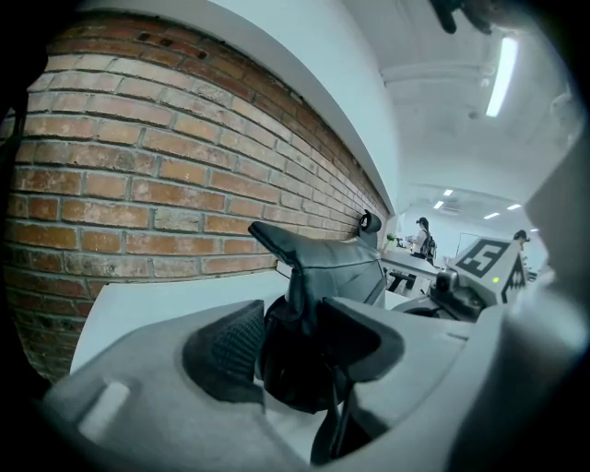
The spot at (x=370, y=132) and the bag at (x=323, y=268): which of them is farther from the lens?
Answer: The spot at (x=370, y=132)
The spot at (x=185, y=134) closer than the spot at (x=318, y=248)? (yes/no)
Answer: No
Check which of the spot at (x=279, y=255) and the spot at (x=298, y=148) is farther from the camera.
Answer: The spot at (x=298, y=148)
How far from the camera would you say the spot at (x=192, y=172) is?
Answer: 0.274 m
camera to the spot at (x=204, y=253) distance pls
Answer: 0.334 m
